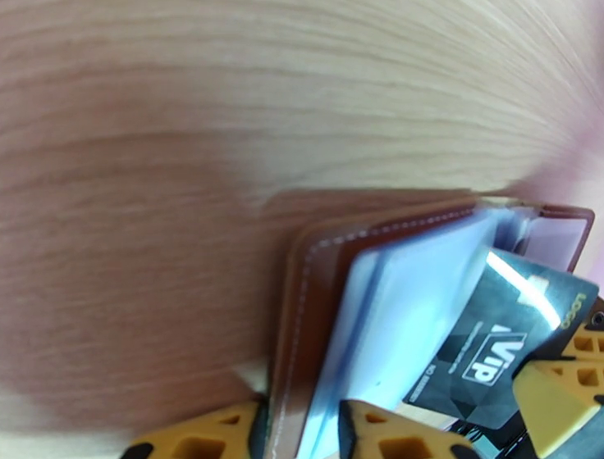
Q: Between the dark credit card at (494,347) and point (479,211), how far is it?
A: 5.7 centimetres
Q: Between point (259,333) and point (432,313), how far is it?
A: 5.4 centimetres
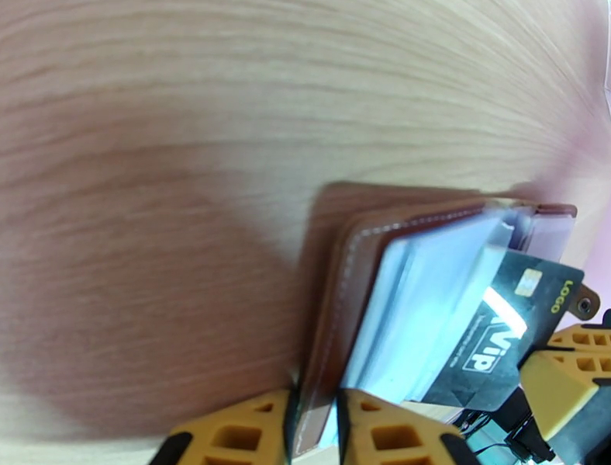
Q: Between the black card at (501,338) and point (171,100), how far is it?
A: 13.3 centimetres
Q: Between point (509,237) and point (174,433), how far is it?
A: 11.9 centimetres
